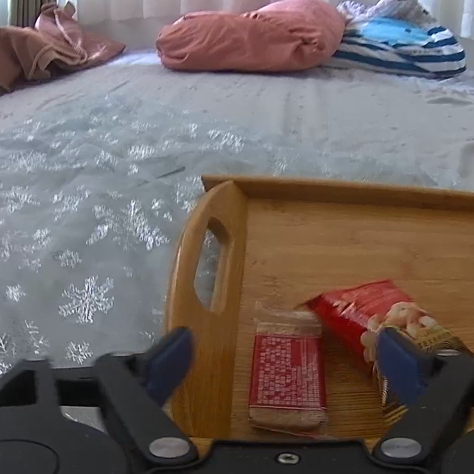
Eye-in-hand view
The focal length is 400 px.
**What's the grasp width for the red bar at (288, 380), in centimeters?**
3.5 centimeters

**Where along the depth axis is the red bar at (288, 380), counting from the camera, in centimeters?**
18.1 centimeters

